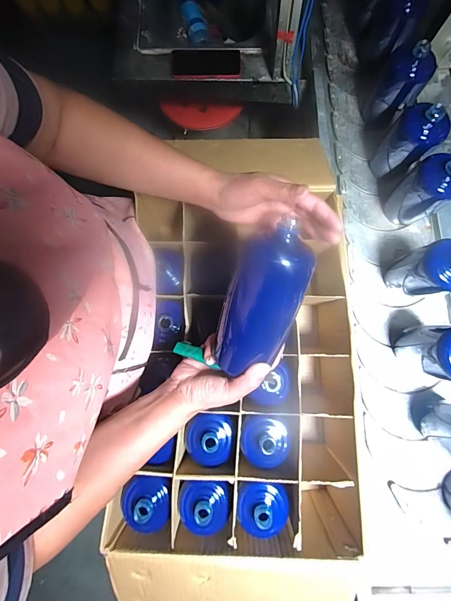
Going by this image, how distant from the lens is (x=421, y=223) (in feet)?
2.07

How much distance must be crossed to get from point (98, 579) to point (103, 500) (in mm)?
1164

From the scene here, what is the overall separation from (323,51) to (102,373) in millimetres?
810

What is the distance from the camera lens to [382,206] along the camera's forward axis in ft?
2.10

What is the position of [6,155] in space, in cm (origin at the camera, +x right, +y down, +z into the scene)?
(-14.8, -10.1, 21.2)

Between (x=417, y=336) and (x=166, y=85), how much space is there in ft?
2.50

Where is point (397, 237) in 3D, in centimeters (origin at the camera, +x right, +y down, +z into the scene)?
(35.0, -13.5, 63.4)

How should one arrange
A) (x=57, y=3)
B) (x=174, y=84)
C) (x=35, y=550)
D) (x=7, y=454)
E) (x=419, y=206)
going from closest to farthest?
(x=7, y=454) < (x=35, y=550) < (x=419, y=206) < (x=174, y=84) < (x=57, y=3)

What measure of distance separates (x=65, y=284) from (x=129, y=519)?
472mm

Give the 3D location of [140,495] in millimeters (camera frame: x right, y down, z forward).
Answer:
(-127, 284, 562)

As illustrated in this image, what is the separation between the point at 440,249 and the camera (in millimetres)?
484

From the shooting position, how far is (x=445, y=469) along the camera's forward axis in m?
0.60

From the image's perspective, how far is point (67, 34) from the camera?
136.0cm

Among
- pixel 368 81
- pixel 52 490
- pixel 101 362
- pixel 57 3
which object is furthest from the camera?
pixel 57 3

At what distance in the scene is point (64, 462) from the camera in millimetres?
271

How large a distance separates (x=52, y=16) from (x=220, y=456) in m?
1.88

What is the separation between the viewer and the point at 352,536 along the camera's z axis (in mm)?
548

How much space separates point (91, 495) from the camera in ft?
1.23

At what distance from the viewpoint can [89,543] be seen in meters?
1.30

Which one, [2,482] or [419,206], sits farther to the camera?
[419,206]

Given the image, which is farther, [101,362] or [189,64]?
[189,64]

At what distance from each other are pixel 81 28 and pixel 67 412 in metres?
1.84

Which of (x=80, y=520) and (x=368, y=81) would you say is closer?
(x=80, y=520)
